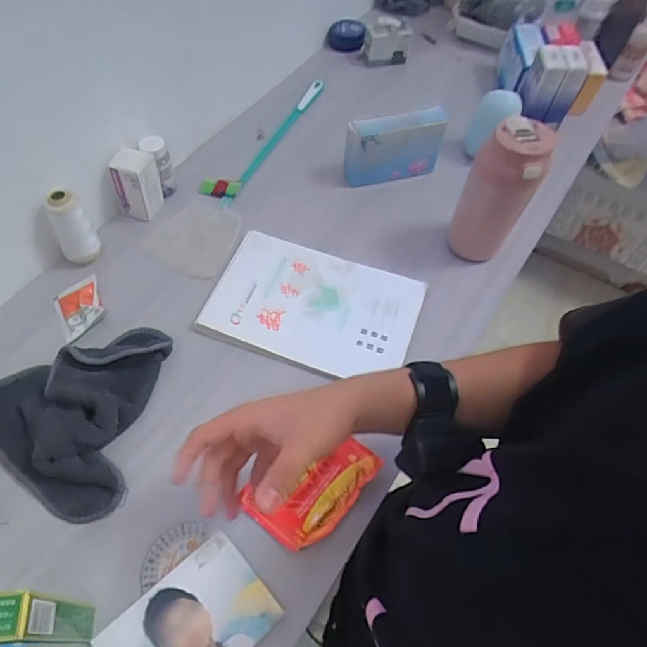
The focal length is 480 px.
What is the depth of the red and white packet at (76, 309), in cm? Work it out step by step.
Endpoints: (93, 275), (67, 343)
True span: about 9.7 cm
Span in pixels = sqrt((93 - 67)^2 + (343 - 275)^2) = 73 px
Distance from the camera = focal length * true span / span in pixels = 480 * 9.7 / 73 = 63.8 cm
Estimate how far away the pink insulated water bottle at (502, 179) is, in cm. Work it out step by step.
Endpoints: (538, 121), (455, 255)
True span: about 20.1 cm
Span in pixels = sqrt((538 - 455)^2 + (255 - 121)^2) = 158 px
Distance from the camera = focal length * true span / span in pixels = 480 * 20.1 / 158 = 61.1 cm
